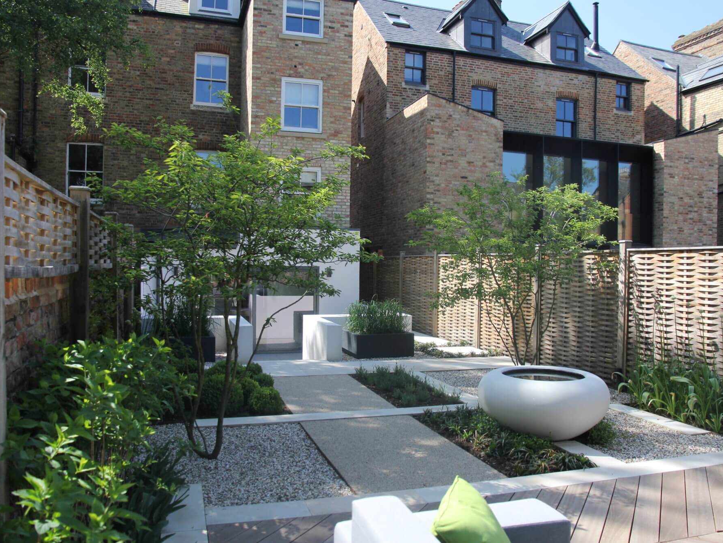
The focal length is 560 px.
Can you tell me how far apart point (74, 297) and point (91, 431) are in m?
2.99

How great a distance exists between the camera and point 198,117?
55.9 ft

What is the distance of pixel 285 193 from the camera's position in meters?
4.72

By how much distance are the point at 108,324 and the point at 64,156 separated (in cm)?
1215

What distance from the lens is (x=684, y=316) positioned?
256 inches

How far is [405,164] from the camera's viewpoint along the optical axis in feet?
56.4

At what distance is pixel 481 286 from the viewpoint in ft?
28.1

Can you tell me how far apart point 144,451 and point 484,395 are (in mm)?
3097

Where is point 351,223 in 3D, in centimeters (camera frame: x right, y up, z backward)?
(-35, 168, -1938)

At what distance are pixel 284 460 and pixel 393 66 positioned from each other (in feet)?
51.5

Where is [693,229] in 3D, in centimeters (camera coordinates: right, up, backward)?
(1100, 139, -1850)

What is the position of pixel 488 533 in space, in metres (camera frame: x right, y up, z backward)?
(0.46, -0.94, -2.01)

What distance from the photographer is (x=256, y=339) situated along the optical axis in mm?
12596

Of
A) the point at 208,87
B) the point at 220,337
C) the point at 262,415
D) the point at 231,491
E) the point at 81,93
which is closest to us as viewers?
the point at 231,491

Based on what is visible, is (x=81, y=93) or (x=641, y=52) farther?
(x=641, y=52)

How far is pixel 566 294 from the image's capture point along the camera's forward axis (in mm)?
8628

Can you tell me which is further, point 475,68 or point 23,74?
point 475,68

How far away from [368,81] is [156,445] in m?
17.2

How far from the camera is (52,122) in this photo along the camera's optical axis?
1603cm

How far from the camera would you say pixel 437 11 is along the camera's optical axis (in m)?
21.8

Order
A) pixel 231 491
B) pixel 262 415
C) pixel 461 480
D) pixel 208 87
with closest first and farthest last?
pixel 461 480, pixel 231 491, pixel 262 415, pixel 208 87

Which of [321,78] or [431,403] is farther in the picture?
[321,78]

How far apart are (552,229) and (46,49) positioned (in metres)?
12.2
